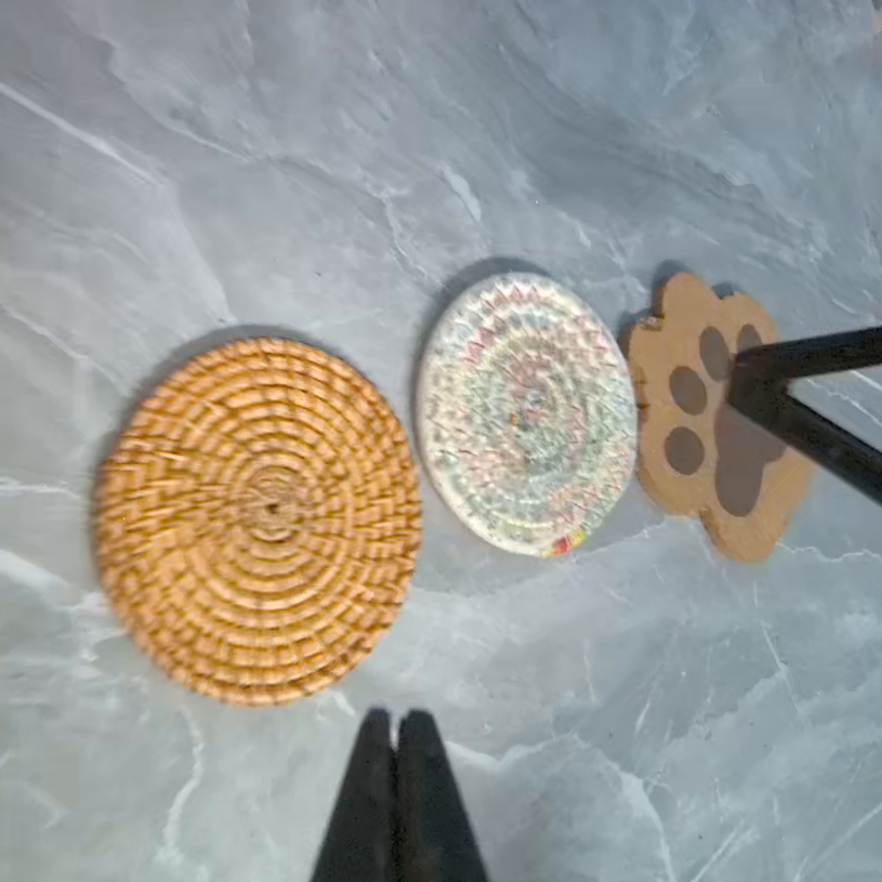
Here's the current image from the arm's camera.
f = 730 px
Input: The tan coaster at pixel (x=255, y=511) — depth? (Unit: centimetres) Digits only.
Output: 23
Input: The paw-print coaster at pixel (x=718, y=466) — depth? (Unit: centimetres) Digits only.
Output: 33
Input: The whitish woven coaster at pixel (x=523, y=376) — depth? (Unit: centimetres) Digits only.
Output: 29
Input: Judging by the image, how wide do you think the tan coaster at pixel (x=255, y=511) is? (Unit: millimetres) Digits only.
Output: 106
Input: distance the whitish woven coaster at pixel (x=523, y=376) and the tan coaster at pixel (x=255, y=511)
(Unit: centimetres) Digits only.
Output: 12
